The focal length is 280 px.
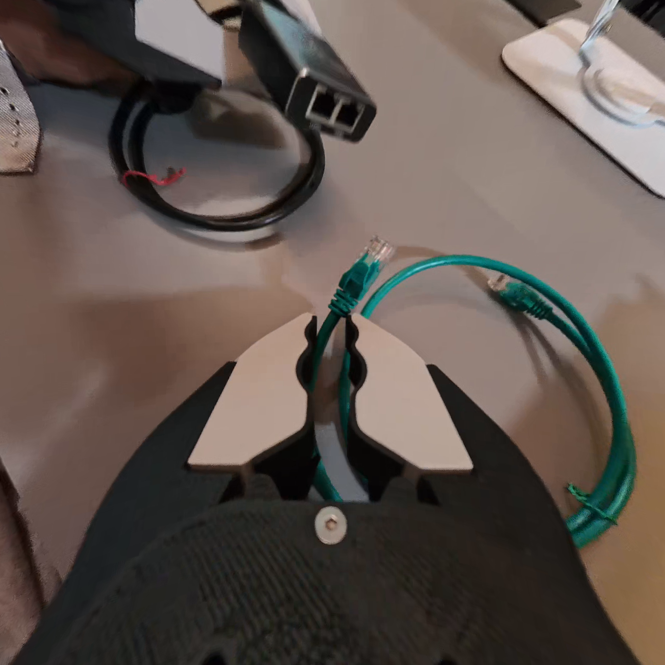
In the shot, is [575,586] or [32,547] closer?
[575,586]

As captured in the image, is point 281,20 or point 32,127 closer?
point 281,20

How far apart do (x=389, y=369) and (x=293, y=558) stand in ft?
0.195

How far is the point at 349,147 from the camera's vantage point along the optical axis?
0.712 feet

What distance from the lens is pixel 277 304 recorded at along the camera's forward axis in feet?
0.551

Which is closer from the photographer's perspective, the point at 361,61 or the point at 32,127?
the point at 32,127

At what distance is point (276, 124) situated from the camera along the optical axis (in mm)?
213

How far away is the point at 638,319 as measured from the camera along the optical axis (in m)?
0.206

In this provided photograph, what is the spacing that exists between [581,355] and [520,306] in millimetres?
55

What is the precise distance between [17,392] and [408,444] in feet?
0.593

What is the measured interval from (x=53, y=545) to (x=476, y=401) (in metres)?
0.215

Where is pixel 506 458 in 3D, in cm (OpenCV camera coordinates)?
(4.2, 3.0, 6.7)

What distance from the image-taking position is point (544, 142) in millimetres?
255

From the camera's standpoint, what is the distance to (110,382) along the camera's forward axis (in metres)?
0.141

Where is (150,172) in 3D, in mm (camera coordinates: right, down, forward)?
(-119, -104, 182)

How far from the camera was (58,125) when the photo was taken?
0.183 meters

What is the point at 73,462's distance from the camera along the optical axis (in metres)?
0.128
